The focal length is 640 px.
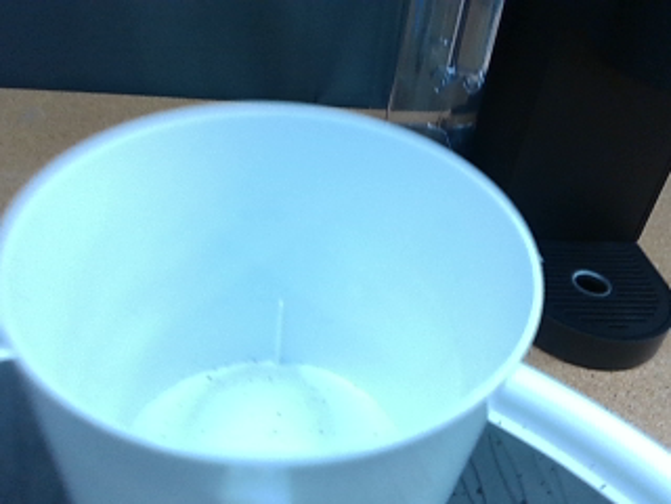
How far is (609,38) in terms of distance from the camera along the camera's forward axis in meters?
0.346

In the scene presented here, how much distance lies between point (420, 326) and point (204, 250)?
0.046 metres

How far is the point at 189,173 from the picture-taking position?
115 mm

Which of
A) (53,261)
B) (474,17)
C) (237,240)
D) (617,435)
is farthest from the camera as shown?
(474,17)

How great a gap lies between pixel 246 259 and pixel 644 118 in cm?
39.0

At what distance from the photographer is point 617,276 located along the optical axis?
0.473 metres

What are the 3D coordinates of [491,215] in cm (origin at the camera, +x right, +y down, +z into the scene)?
(2.4, -0.6, 10.5)

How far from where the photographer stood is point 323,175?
0.123 m

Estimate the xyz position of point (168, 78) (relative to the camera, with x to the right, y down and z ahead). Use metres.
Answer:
(-0.189, -0.184, 0.688)

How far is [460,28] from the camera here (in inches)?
16.84

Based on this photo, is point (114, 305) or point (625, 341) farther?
point (625, 341)

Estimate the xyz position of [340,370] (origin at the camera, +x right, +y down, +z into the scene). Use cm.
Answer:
(-0.1, 2.8, 15.1)

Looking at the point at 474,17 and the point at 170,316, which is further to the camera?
the point at 474,17

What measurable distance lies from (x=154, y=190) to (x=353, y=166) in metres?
0.036

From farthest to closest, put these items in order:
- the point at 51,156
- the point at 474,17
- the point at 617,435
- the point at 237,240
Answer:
the point at 51,156, the point at 474,17, the point at 617,435, the point at 237,240

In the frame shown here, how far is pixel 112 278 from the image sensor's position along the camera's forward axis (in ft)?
0.374

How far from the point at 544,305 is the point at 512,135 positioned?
0.123 metres

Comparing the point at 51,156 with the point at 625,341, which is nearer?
the point at 625,341

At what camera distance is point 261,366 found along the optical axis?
0.155m

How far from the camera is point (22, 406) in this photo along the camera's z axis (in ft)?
0.503

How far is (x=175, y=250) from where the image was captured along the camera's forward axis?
124 mm

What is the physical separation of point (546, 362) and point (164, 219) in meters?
0.368
